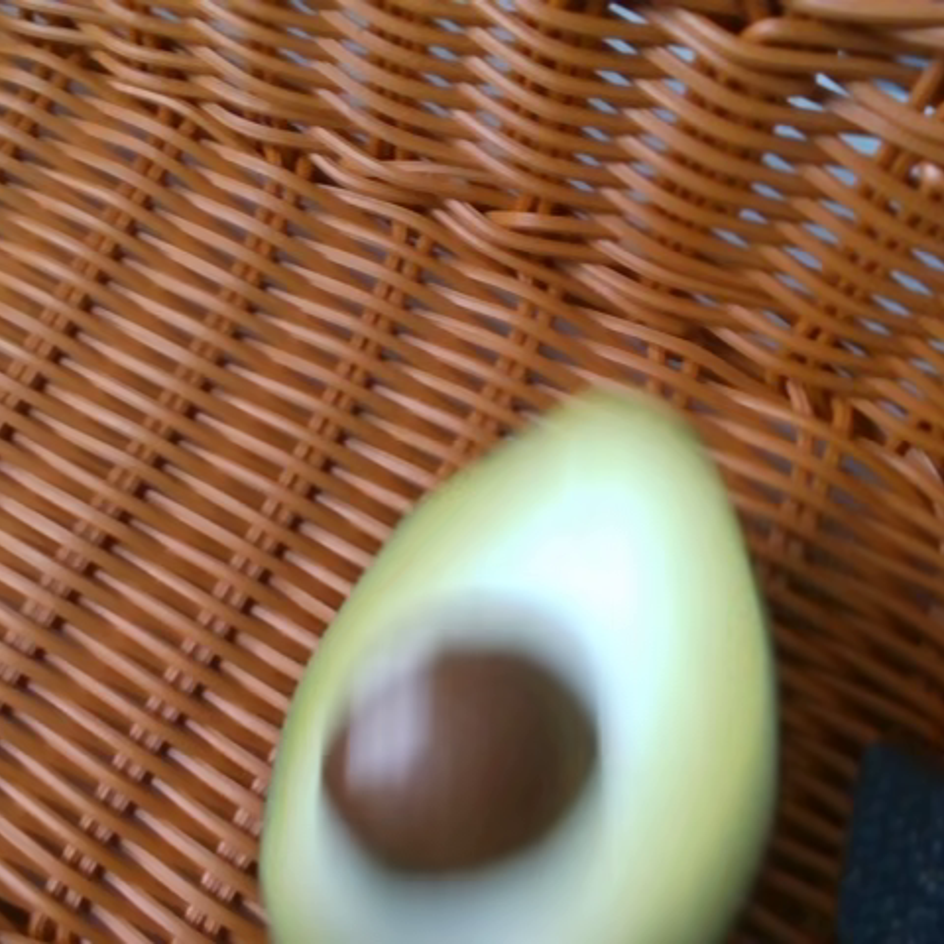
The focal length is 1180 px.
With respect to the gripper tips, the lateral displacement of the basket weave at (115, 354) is 0.043 meters left.
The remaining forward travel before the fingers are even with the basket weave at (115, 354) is 0.093 meters.
